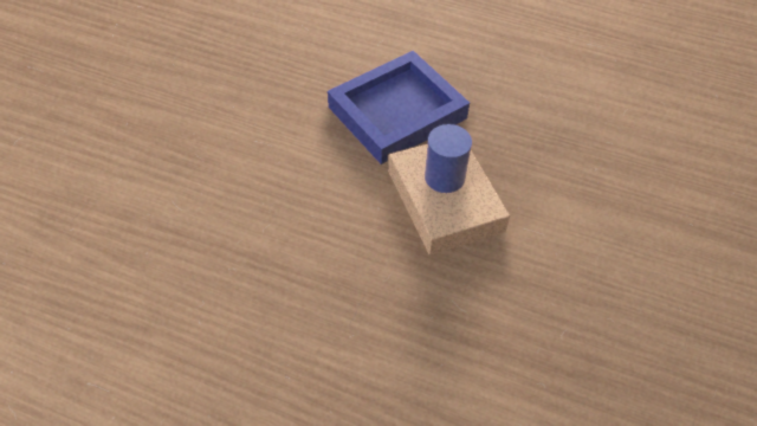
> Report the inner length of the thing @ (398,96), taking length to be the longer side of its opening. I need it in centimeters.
6
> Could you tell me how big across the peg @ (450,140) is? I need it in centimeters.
3
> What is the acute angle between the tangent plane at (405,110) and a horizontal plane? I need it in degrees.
0
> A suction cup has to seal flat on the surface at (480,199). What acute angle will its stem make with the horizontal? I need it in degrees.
90
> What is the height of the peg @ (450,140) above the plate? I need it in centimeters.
4
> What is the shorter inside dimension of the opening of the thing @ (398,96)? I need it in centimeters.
5
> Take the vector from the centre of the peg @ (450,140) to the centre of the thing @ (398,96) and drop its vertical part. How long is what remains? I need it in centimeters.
8
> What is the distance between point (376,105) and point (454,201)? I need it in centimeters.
11
